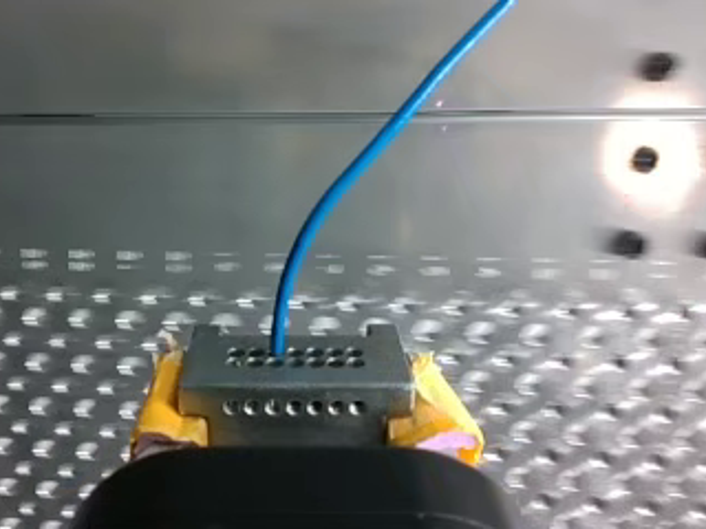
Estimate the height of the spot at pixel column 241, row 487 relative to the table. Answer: 17.8 cm
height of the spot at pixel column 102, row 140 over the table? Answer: 0.0 cm
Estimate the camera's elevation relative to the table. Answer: 24.9 cm
